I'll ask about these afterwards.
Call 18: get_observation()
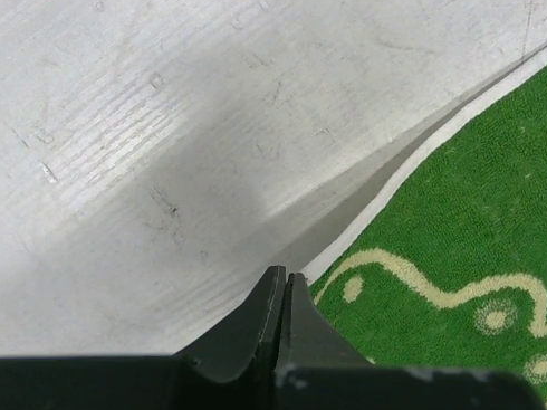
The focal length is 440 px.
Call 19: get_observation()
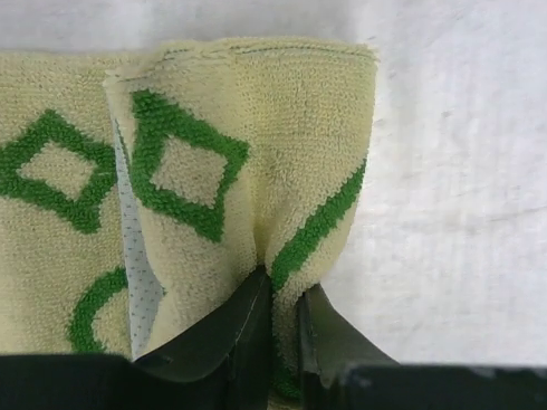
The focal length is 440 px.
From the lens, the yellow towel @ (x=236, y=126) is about 0.12 m away.
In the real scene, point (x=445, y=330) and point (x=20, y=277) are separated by 0.16 m, point to point.
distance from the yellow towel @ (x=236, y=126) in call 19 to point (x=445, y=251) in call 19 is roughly 0.10 m
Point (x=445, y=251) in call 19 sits 0.17 m from the camera.
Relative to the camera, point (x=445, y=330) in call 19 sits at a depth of 0.18 m.
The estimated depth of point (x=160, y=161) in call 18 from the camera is 0.17 m.
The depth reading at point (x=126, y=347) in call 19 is 0.15 m.
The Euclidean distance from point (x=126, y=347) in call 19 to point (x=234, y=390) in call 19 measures 0.09 m.
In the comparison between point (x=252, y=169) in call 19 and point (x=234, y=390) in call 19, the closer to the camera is point (x=234, y=390) in call 19.
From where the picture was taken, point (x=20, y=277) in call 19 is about 0.14 m away.
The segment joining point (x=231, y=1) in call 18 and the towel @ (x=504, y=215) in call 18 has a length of 0.14 m.
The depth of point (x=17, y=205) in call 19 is 0.13 m.
